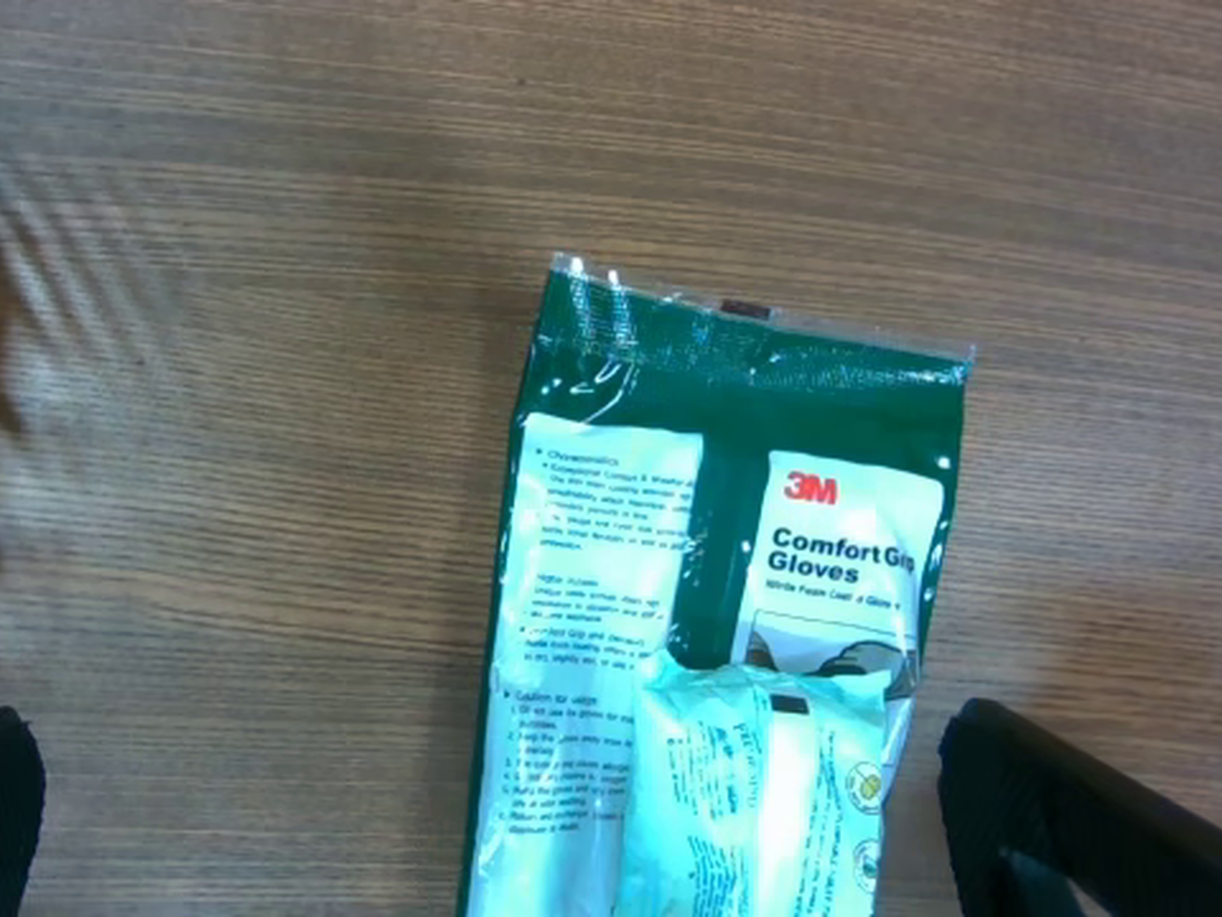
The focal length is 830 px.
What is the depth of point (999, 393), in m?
0.266
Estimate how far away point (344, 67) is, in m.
0.246
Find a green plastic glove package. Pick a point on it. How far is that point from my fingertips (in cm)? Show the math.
Where the fingertips would meet: at (505, 752), depth ≈ 9.5 cm
Green plastic glove package: at (739, 436), depth ≈ 23.5 cm
Forward = object depth - fingertip depth = 23.5 - 9.5 = 14.0 cm
Right of the fingertips ≈ 6.5 cm
Down from the fingertips ≈ -4.0 cm
Total distance = sqrt(forward^2 + right^2 + down^2) = sqrt(14.0^2 + 6.5^2 + (-4.0)^2) = 15.9 cm
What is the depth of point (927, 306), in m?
0.264
